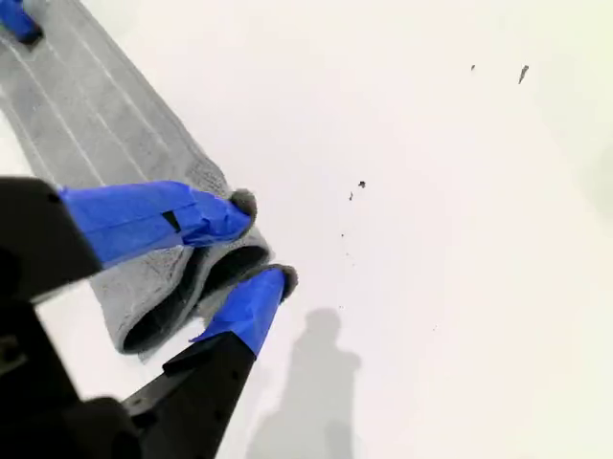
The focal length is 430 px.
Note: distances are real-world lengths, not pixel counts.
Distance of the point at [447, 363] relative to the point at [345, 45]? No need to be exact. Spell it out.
Sixteen centimetres

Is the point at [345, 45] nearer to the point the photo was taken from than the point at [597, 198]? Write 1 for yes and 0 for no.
0

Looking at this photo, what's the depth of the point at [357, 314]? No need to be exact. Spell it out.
Twenty centimetres

